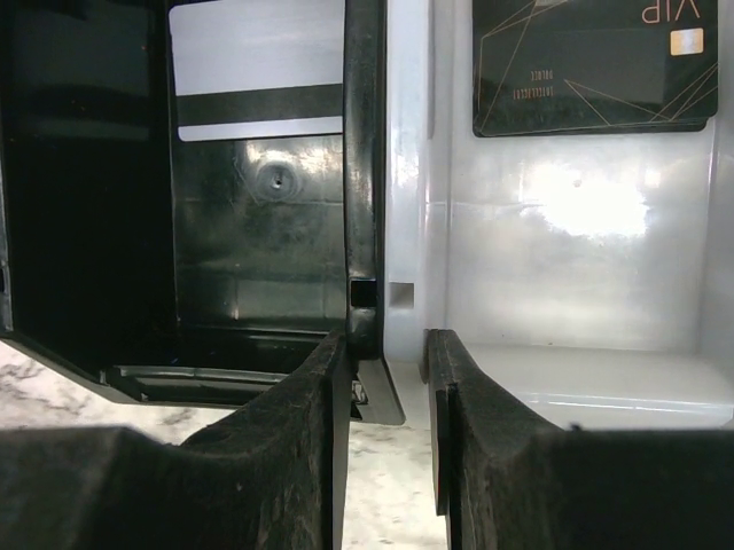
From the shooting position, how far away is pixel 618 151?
0.600 feet

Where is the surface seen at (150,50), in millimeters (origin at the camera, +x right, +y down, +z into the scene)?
(-87, -91, 209)

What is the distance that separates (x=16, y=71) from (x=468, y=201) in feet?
0.505

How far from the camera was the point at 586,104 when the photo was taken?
17.9 centimetres

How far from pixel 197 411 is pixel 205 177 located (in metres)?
0.107

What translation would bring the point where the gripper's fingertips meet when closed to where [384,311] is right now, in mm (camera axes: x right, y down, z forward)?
(-3, -10, -18)

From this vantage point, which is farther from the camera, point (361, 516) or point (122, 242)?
point (361, 516)

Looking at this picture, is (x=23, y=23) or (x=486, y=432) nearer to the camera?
(x=486, y=432)

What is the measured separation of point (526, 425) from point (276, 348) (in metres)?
0.141

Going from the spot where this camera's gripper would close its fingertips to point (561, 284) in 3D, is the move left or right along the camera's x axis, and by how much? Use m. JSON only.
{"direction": "right", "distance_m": 0.071}

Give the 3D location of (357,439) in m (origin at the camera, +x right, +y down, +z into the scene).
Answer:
(-0.004, 0.072, 0.219)

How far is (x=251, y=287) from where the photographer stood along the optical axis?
0.222 meters

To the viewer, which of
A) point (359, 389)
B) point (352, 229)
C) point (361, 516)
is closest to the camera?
point (352, 229)

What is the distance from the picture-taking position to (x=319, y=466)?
0.087 meters

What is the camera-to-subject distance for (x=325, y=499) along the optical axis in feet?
0.309

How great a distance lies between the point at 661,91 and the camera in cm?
17.3

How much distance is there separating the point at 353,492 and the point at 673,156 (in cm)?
19.3

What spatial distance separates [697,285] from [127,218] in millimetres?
225

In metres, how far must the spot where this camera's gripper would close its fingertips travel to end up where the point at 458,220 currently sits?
0.071

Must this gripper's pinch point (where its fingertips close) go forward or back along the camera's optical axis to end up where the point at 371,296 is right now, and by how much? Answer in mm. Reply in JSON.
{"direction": "back", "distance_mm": 18}

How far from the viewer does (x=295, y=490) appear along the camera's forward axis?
71 millimetres

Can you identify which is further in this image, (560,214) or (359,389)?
(560,214)

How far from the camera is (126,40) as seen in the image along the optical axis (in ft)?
0.652

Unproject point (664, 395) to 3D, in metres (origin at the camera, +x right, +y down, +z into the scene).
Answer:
(0.102, 0.042, 0.161)

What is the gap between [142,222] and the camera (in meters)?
0.210

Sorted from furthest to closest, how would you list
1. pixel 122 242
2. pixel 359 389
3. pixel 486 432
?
pixel 122 242 → pixel 359 389 → pixel 486 432

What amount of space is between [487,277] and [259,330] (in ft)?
0.330
